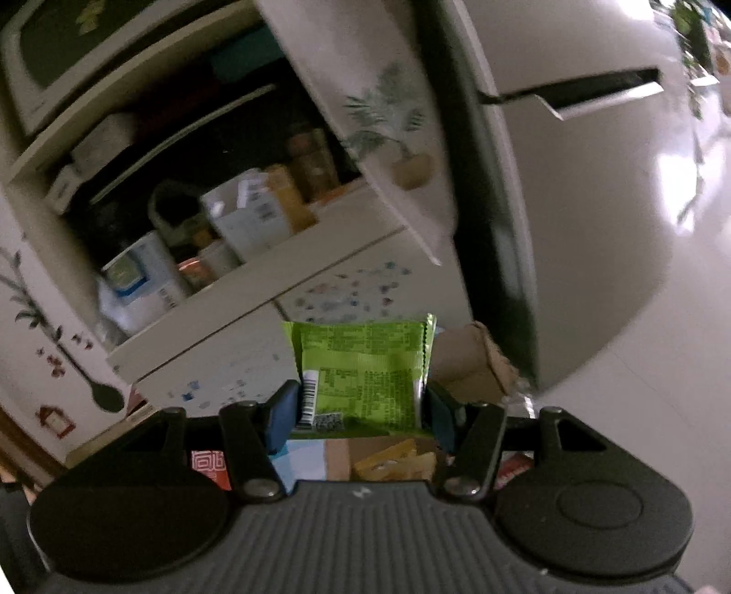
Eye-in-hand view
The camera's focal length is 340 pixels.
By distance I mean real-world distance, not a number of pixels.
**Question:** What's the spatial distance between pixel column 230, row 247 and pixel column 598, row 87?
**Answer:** 60.3 cm.

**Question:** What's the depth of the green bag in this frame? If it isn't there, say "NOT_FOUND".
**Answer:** 12.9 cm.

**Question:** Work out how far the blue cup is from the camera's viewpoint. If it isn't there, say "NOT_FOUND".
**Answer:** NOT_FOUND

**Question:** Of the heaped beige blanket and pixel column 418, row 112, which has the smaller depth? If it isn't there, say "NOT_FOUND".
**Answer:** NOT_FOUND

